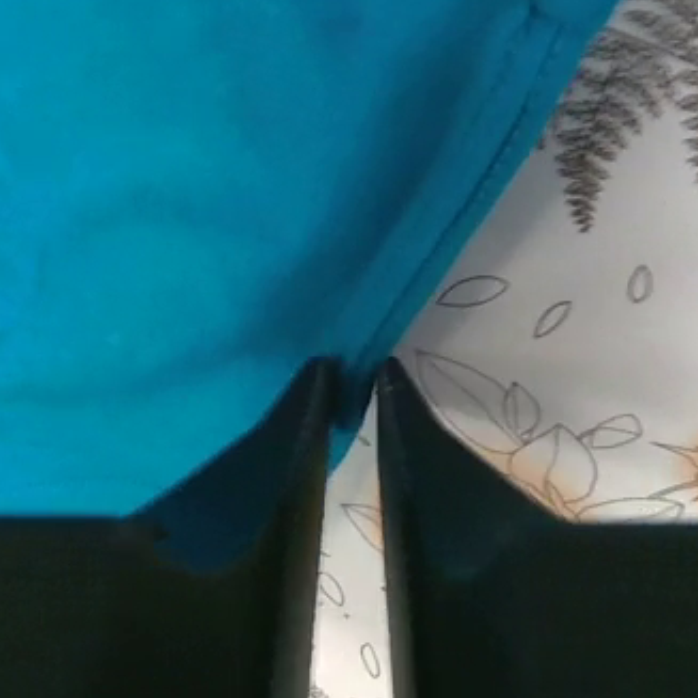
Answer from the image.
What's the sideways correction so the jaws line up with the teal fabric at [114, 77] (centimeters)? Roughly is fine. 4 cm to the left
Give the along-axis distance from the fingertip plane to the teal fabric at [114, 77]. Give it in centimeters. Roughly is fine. approximately 3 cm
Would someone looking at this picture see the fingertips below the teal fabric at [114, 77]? yes
